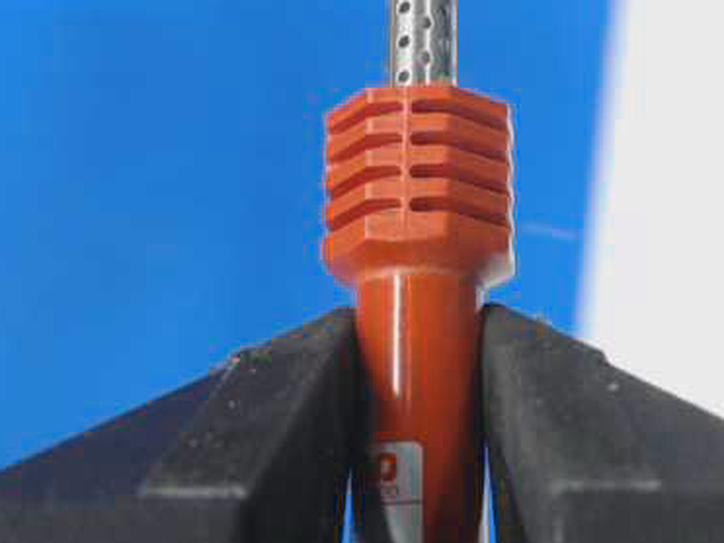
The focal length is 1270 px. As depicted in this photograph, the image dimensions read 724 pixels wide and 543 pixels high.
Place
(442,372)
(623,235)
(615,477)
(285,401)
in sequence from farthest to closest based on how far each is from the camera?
(623,235)
(442,372)
(285,401)
(615,477)

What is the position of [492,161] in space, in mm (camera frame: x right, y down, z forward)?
(16, -13, 154)

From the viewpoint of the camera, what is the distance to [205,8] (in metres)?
0.373

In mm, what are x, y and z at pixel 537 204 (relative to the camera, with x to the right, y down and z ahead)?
(47, -18, 339)

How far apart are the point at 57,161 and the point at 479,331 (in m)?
0.228

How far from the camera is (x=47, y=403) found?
325mm

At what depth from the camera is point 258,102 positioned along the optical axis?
35.9cm

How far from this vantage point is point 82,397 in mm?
324

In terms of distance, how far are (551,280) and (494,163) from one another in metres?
0.179

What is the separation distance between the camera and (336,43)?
0.365 meters

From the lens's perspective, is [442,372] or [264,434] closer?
[264,434]

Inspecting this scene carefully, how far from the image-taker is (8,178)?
0.354 metres

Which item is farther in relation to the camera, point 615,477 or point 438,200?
point 438,200

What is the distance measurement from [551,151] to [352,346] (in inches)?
8.18

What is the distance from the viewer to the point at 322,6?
371mm

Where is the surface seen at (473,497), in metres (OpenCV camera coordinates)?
(0.013, 0.026, 0.148)

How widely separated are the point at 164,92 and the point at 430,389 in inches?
9.14

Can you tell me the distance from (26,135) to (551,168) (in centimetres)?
14.6

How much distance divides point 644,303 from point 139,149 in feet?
0.472

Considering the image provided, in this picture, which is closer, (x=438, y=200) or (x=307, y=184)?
(x=438, y=200)

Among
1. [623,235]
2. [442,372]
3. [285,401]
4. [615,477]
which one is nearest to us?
[615,477]

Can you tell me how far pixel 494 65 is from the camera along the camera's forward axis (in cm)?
35.9

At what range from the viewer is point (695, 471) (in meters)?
0.087
